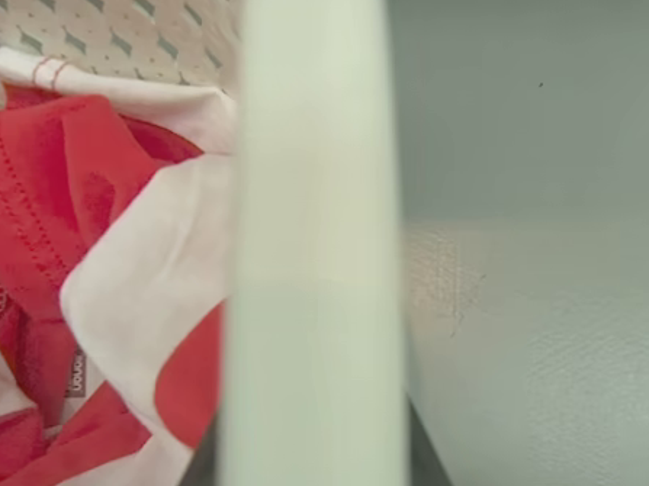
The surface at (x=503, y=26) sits 8 inches from the camera.
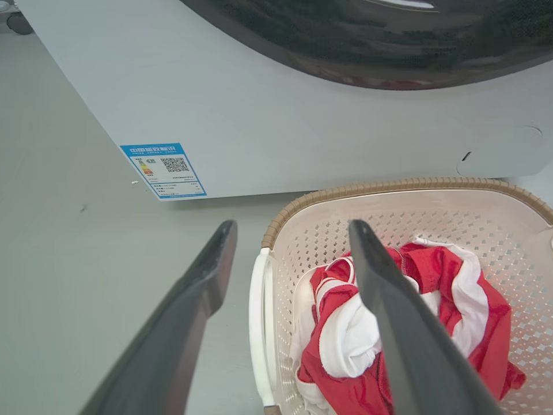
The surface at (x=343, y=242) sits 13 inches from the camera.
